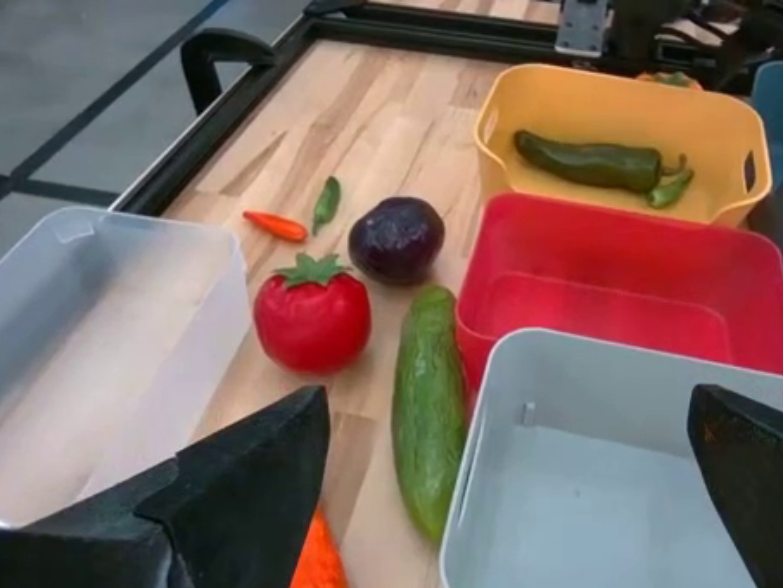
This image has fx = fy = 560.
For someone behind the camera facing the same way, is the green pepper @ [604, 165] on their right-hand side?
Yes
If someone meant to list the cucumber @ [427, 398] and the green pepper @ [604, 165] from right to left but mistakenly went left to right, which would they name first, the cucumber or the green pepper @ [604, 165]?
The cucumber
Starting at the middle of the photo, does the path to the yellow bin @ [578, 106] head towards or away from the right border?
Towards
